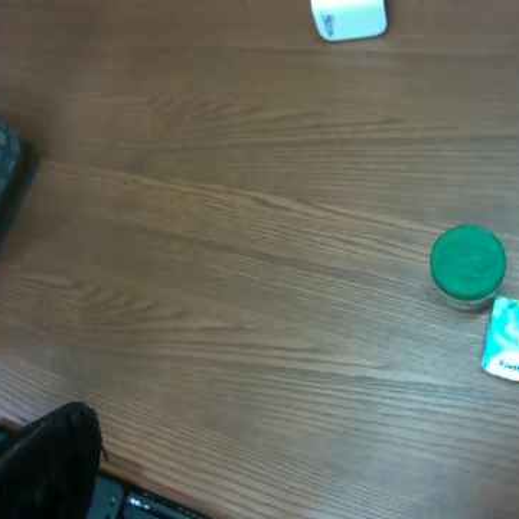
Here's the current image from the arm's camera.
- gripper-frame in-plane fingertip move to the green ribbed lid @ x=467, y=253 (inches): right by 4.8, down by 3.8
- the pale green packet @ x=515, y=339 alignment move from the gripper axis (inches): right by 6.8, down by 7.0
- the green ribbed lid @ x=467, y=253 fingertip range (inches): 13.6
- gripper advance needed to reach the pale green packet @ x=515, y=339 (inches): 11.5
